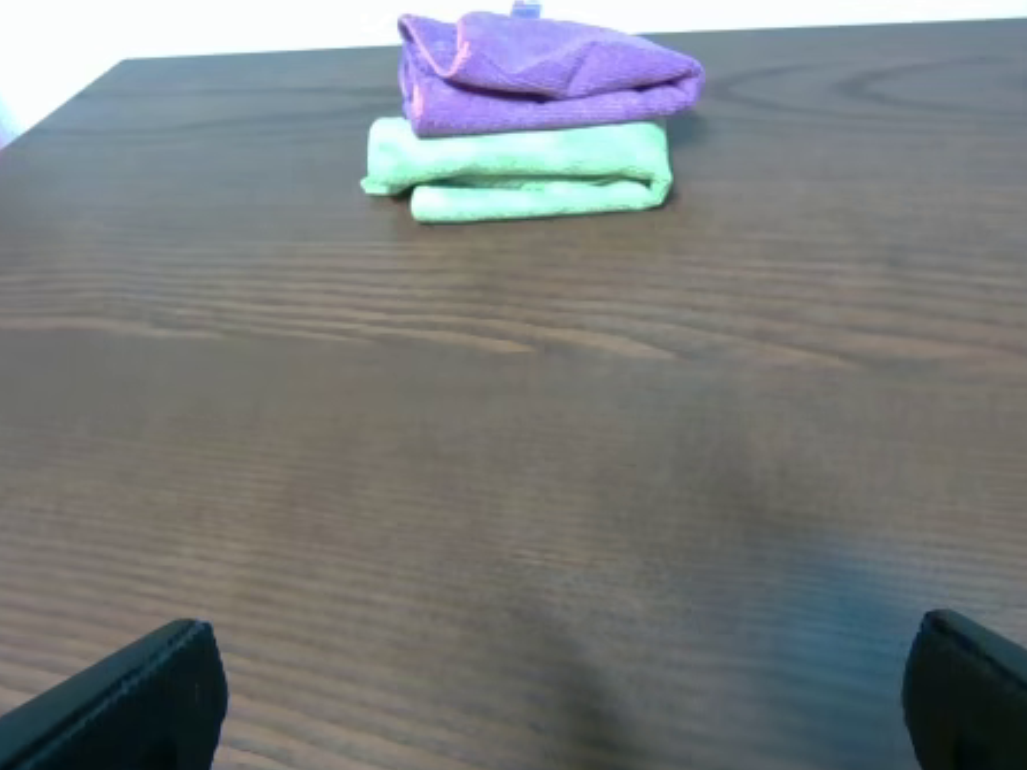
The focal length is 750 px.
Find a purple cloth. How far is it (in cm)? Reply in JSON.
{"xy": [502, 72], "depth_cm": 36.6}
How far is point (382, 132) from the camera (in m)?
0.401
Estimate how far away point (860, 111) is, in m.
0.443
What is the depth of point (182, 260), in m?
0.417
